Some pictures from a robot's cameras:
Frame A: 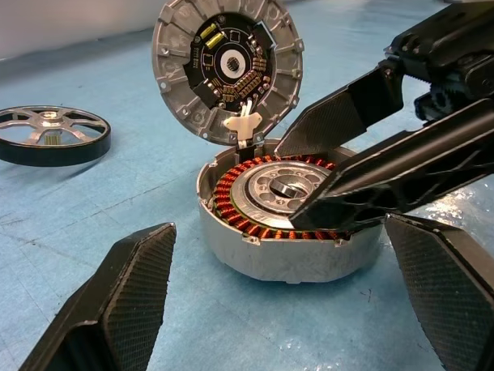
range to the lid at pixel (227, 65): 17.8cm
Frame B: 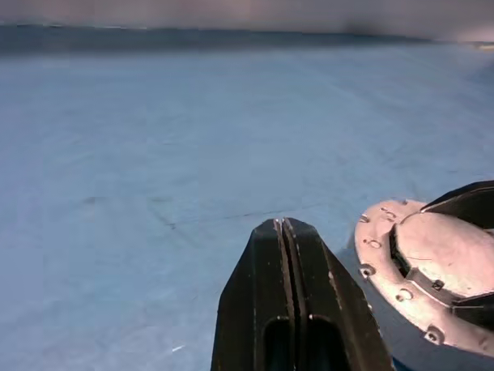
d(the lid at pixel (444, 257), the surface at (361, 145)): 18.1cm
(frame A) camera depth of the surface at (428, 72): 13.5cm
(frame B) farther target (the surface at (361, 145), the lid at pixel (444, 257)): the surface at (361, 145)
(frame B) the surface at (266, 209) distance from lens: 22.5cm
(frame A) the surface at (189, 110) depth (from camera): 17.2cm
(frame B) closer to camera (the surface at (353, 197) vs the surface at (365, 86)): the surface at (353, 197)
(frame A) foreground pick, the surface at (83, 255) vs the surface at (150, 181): the surface at (83, 255)
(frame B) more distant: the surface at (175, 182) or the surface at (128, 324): the surface at (175, 182)
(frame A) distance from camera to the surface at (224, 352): 12.9cm
